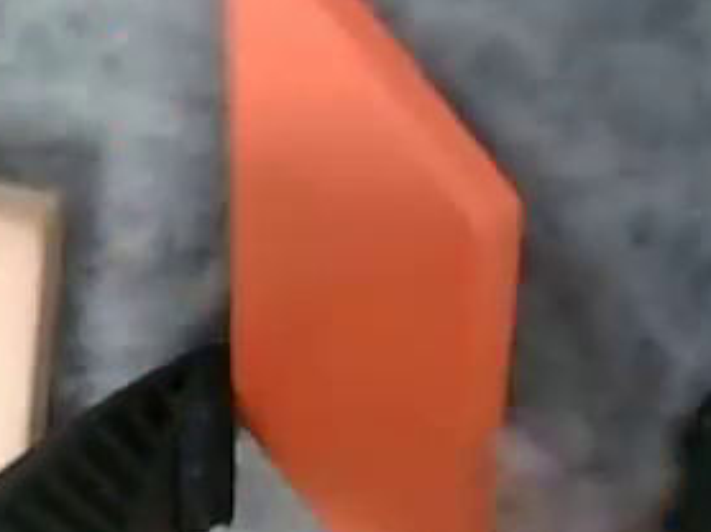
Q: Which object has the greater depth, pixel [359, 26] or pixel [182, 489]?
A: pixel [182, 489]
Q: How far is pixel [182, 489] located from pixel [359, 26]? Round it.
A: 5 cm
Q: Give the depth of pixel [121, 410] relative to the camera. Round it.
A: 12 cm
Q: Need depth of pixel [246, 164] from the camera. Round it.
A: 11 cm
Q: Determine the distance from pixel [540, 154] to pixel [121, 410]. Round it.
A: 5 cm
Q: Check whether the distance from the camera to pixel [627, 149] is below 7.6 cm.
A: no
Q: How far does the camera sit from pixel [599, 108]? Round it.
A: 11 cm
